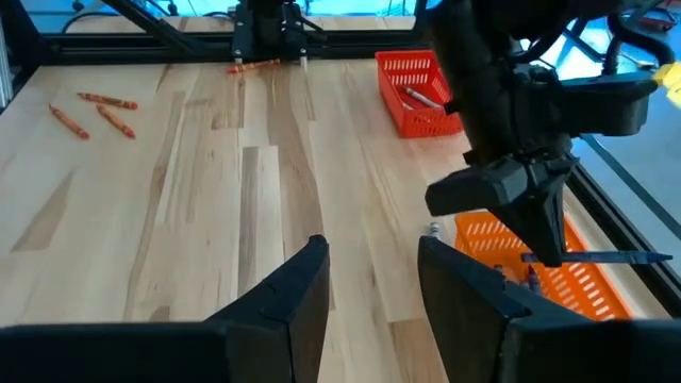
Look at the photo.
the orange basket at (576, 285) up/down offset (gripper frame) (centimetres): down by 14
remaining TCP advance to the orange basket at (576, 285) (centimetres): 17
the orange basket at (576, 285) left or right of hand: right
